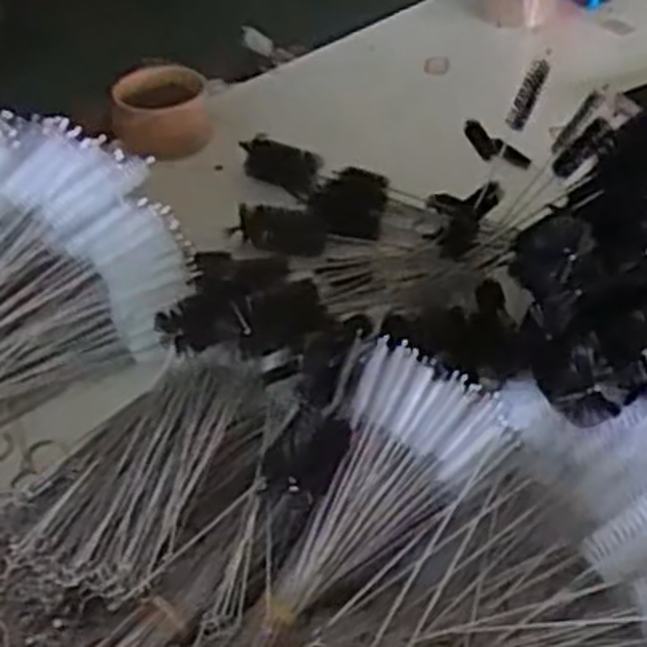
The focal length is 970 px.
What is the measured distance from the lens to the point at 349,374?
1.750ft

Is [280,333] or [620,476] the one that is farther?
[280,333]

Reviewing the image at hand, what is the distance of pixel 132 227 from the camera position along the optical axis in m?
0.638

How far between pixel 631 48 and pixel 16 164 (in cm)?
70.4

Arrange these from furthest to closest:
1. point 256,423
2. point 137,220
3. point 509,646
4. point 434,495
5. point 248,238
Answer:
point 248,238 > point 137,220 > point 256,423 > point 434,495 > point 509,646

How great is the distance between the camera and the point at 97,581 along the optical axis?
0.495 m

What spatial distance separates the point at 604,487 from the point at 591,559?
46mm

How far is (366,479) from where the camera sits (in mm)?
500

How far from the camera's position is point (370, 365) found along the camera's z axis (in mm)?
514

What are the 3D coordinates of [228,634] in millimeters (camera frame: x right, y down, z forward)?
(-46, 151, 467)

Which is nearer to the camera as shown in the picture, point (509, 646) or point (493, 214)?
point (509, 646)

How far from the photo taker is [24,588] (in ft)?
1.656

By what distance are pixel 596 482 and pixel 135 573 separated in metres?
0.242

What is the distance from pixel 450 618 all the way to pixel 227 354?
0.213 meters

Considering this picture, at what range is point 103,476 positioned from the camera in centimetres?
54.5

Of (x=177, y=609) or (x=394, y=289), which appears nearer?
(x=177, y=609)

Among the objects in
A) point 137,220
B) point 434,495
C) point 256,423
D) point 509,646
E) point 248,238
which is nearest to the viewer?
point 509,646

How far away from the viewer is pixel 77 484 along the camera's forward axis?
54.7 centimetres

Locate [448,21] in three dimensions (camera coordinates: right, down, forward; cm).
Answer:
(13.7, -32.9, 107.2)

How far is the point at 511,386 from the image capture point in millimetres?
505

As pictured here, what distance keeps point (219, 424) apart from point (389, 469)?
0.111 meters

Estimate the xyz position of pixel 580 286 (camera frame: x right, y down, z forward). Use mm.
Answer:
(131, -19, 493)

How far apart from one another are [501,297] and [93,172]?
0.935 feet
